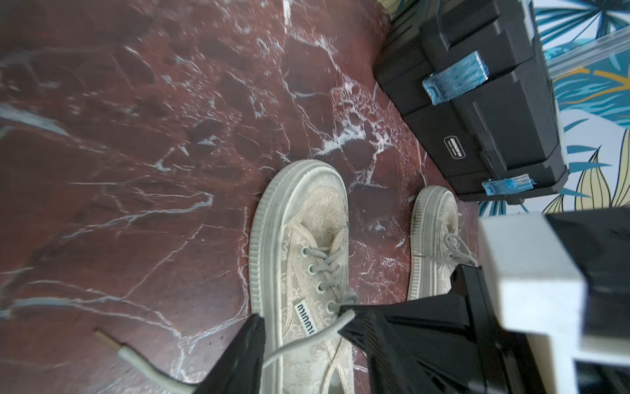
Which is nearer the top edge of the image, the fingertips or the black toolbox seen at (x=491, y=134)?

the black toolbox seen at (x=491, y=134)

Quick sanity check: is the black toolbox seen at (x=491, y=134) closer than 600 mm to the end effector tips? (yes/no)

yes

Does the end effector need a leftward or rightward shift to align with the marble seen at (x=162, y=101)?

left

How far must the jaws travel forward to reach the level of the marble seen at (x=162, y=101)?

approx. 134 mm

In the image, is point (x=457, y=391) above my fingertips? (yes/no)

no

